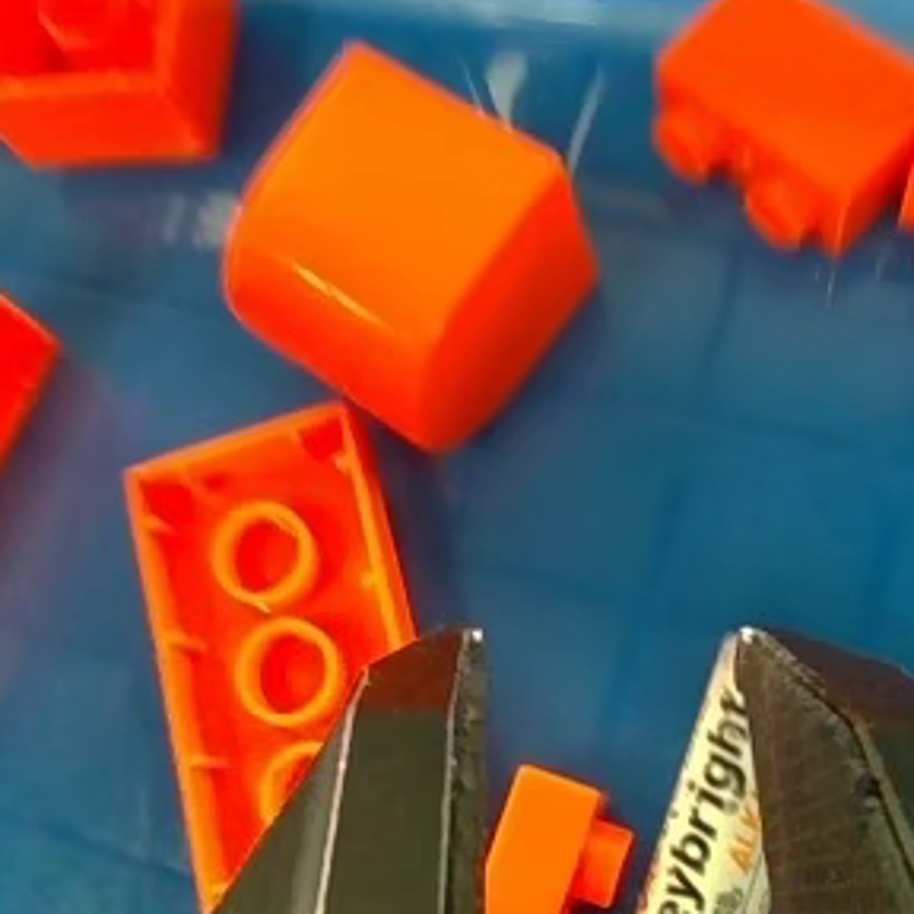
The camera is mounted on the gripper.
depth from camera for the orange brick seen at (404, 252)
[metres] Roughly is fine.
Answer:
0.15 metres
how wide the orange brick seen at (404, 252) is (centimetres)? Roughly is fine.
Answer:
4 centimetres
